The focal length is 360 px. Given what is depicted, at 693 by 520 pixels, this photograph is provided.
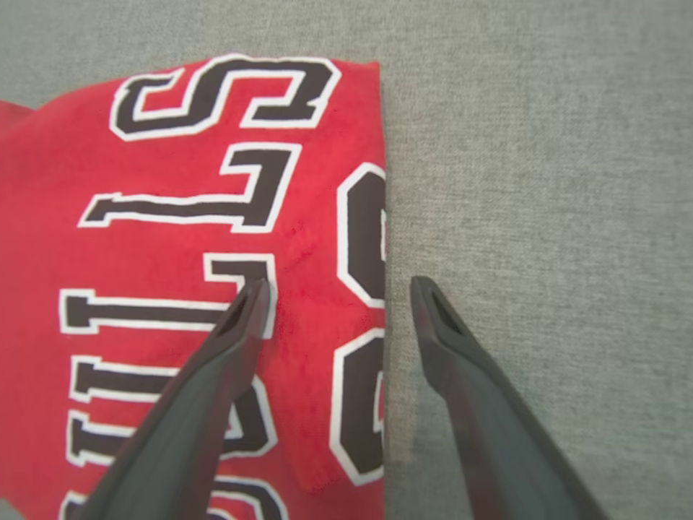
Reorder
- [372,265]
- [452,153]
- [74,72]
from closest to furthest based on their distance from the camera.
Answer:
[372,265], [452,153], [74,72]

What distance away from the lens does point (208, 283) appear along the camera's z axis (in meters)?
0.101

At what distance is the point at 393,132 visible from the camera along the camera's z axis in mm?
130

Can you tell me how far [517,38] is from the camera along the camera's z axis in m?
0.132

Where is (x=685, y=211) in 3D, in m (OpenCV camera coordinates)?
(0.103, -0.015, 0.111)

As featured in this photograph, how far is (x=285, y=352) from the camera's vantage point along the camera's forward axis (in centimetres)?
9.6

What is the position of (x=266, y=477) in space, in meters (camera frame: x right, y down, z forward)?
(-0.022, 0.058, 0.093)

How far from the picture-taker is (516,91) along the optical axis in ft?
0.416

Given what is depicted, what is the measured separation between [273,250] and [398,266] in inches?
1.69

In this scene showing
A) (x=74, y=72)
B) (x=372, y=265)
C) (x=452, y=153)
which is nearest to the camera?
(x=372, y=265)

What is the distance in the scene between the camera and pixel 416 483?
0.111m

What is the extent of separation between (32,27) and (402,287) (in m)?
0.257

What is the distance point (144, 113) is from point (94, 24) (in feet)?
0.422

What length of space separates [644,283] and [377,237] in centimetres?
8.1

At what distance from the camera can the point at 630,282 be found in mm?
110

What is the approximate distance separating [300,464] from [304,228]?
0.209ft

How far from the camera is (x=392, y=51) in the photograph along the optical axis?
0.138m

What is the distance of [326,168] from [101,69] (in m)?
0.147

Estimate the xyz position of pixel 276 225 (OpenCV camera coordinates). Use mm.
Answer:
(-20, -10, 101)

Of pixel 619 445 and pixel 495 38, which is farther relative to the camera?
pixel 495 38

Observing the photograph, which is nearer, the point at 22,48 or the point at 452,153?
the point at 452,153

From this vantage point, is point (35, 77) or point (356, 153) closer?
point (356, 153)

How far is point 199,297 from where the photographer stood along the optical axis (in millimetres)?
101
